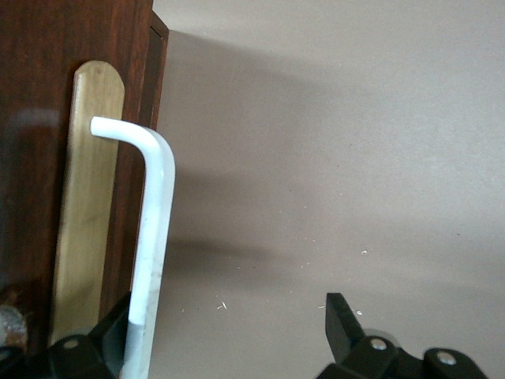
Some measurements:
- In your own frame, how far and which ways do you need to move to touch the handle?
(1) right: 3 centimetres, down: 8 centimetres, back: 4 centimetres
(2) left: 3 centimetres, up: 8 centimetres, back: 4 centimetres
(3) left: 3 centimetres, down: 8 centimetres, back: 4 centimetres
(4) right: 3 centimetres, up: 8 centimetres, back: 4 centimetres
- 2
